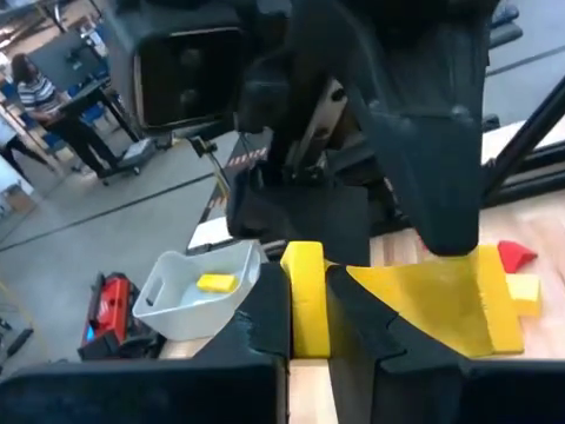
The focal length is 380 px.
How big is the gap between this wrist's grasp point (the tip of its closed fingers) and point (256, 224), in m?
0.082

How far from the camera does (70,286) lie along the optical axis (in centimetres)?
295.4

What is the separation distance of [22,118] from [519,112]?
4.927m

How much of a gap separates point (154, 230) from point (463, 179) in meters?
3.109

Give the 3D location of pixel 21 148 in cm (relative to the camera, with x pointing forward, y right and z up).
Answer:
(450.4, -315.1, 76.0)

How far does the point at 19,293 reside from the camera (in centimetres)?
333.8

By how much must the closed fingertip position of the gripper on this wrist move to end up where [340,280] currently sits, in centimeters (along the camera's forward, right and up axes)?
(-1.5, 0.7, 0.3)

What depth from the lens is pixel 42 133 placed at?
4.426 m

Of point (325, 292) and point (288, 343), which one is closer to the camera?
point (288, 343)

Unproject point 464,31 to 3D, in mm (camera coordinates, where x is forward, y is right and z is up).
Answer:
(109, 52, 51)

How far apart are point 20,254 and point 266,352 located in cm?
491.4

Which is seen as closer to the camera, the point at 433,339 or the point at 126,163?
the point at 433,339

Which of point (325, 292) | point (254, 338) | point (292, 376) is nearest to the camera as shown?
point (254, 338)

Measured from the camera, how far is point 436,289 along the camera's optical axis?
109mm

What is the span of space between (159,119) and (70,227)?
4450mm

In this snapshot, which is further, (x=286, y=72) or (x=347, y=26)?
(x=286, y=72)

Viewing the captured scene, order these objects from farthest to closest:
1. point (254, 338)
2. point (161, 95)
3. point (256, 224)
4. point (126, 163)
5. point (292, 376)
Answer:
1. point (126, 163)
2. point (292, 376)
3. point (256, 224)
4. point (161, 95)
5. point (254, 338)

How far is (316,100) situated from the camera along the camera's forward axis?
152 millimetres

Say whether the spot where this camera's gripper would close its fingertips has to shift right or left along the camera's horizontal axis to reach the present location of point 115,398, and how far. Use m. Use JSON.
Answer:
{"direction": "left", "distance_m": 0.024}

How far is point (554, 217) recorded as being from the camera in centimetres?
45.9

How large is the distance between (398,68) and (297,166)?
80mm

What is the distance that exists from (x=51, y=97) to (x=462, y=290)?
15.192ft

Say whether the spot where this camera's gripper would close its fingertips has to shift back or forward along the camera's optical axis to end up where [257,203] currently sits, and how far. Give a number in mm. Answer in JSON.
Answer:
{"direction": "forward", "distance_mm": 67}

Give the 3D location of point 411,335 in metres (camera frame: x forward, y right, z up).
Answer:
(0.067, 0.023, -0.022)

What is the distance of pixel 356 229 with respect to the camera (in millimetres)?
172

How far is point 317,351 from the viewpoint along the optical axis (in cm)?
9.1

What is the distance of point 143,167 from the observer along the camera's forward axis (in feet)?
14.577
